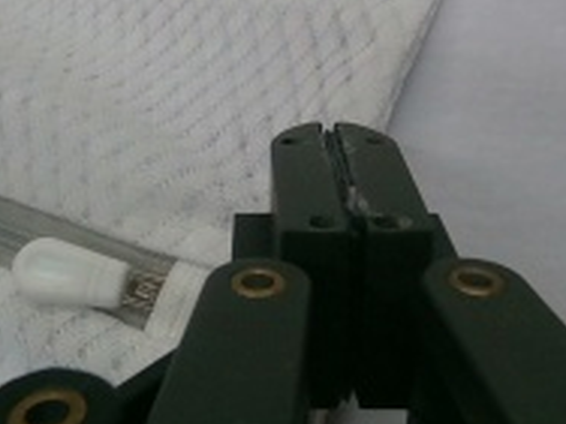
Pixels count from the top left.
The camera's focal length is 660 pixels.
Check whether the distance from the camera to point (386, 163) is below 200 millimetres. Yes
Quick one: depth of the white zipper end cap located at (61, 269)? 114 millimetres
i need the depth for point (161, 94) 160 millimetres
